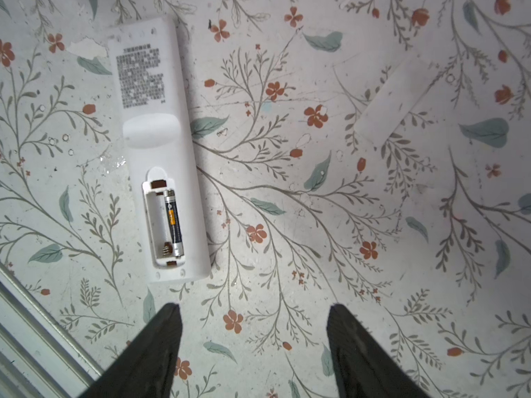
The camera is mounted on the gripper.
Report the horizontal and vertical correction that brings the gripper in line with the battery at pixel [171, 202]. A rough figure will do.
6cm left and 0cm up
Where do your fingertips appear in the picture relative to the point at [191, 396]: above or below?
above
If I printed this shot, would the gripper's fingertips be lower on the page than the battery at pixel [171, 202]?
yes
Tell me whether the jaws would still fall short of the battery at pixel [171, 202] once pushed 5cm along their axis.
yes
